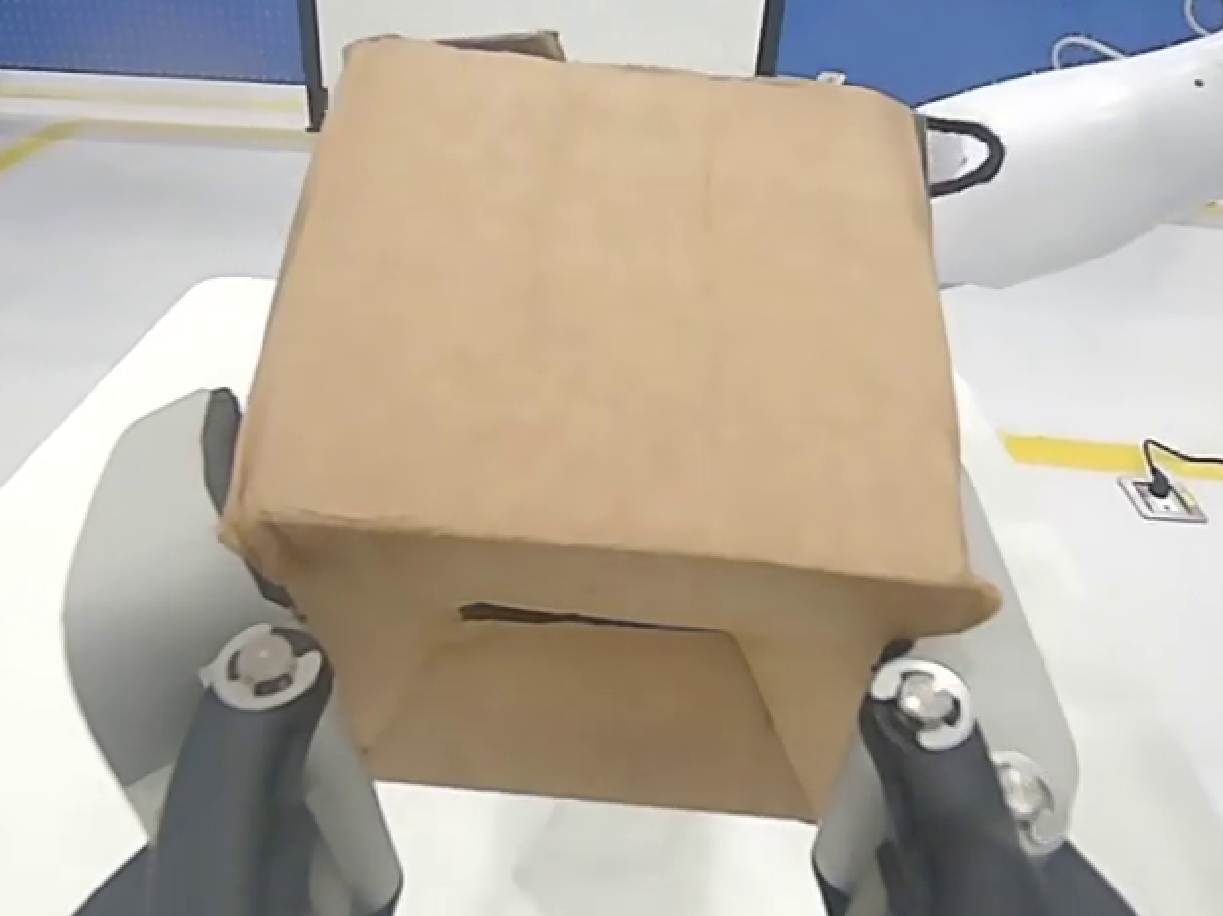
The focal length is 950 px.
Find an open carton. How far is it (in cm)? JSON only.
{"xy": [600, 398], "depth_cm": 10.3}
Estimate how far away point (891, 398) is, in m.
0.106
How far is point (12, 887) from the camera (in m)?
0.321
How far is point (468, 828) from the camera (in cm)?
36.0
